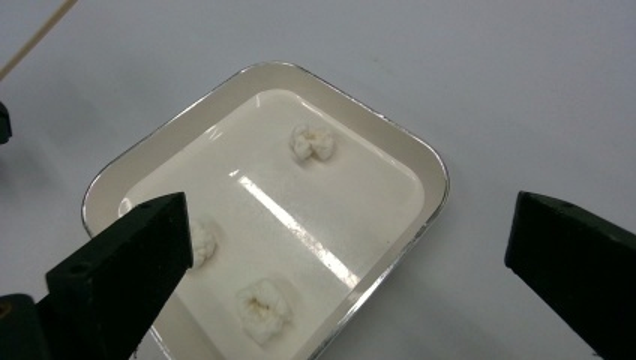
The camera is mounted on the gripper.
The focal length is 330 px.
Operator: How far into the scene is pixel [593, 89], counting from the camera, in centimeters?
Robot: Close to 20.0cm.
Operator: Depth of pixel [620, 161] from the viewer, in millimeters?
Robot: Maybe 173mm.
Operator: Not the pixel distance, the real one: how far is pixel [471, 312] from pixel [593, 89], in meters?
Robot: 0.165m
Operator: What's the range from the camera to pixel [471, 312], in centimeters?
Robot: Depth: 14.1cm.
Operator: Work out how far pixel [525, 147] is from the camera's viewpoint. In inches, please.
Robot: 7.2in or so.
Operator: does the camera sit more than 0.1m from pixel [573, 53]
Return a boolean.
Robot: True
